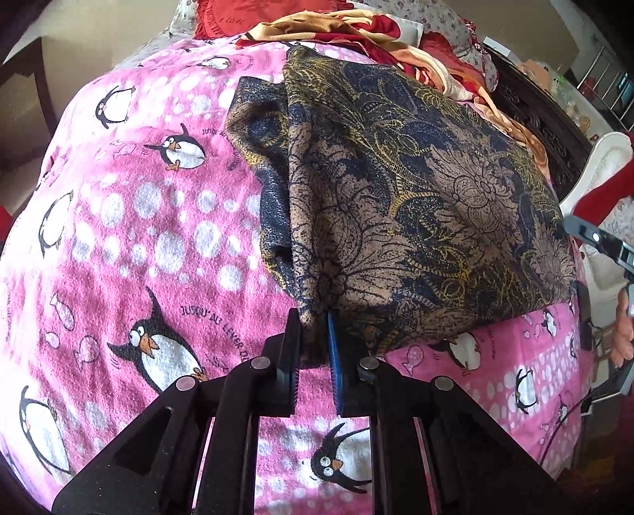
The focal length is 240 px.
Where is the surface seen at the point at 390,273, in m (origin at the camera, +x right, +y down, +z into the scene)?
(0.047, 0.009, 0.146)

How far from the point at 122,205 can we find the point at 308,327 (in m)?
0.13

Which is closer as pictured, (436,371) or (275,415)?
(275,415)

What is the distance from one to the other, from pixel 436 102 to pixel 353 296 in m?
0.25

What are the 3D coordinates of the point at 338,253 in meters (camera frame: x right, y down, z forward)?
(0.013, -0.003, 0.135)

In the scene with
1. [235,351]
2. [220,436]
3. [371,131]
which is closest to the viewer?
[220,436]

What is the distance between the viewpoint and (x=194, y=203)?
0.14 m

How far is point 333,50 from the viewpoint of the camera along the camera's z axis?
0.749ft

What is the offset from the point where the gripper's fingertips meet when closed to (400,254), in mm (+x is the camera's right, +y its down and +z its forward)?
(56, -38, 21)

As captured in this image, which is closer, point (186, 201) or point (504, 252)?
point (186, 201)

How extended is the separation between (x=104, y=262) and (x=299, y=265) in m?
0.11

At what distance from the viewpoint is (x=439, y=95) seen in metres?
0.22

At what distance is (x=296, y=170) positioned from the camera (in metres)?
0.13

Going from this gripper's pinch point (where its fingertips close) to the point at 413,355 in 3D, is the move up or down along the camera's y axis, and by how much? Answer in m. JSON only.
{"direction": "down", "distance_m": 0.028}

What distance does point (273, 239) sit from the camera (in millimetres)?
124

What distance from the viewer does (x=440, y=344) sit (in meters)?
0.15

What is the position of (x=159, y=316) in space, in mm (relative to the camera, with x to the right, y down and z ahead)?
(-80, 30, 105)

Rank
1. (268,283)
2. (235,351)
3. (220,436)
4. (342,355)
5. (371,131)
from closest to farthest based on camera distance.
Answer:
(220,436) < (342,355) < (235,351) < (268,283) < (371,131)

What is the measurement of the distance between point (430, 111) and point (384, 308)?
21.4cm

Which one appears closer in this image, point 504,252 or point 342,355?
point 342,355

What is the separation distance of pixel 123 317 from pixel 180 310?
34 mm

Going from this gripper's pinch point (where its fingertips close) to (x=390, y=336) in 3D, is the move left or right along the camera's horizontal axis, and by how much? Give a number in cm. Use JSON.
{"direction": "right", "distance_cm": 4.5}

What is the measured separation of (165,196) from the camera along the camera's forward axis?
0.418ft

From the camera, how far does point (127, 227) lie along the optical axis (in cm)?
11.1

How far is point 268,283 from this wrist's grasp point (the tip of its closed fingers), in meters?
0.03

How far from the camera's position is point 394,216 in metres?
0.16

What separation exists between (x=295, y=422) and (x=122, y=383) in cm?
9.3
